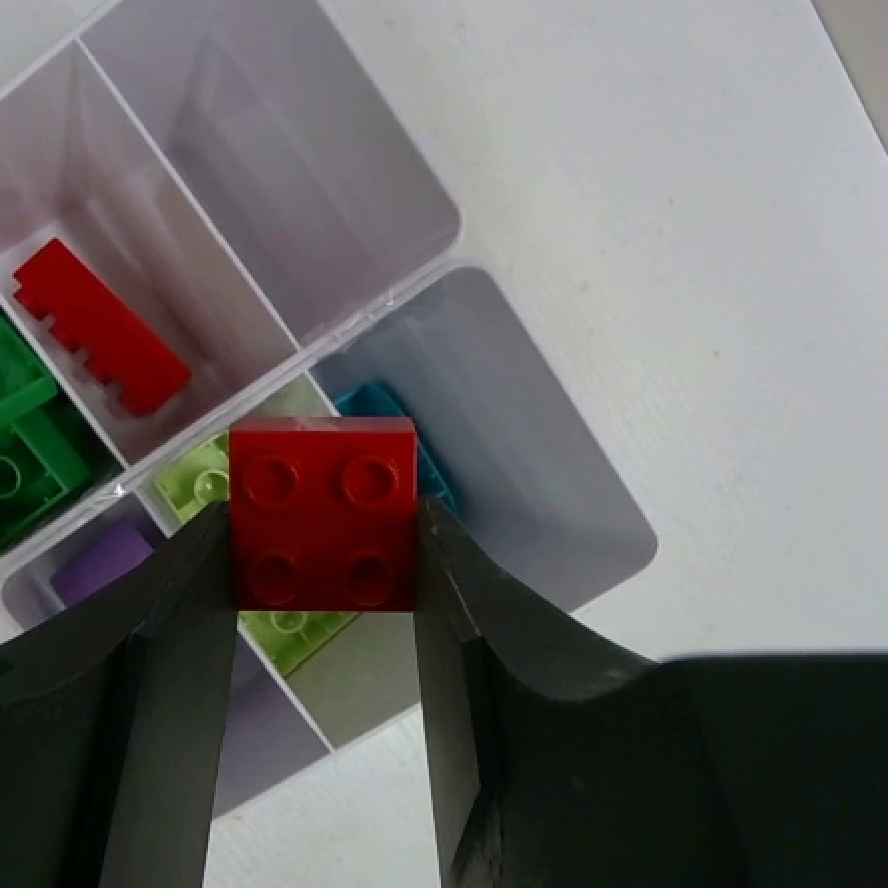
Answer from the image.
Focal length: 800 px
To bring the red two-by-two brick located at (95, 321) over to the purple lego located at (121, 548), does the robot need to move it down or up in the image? down
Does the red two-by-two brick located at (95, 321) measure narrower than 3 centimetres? Yes.
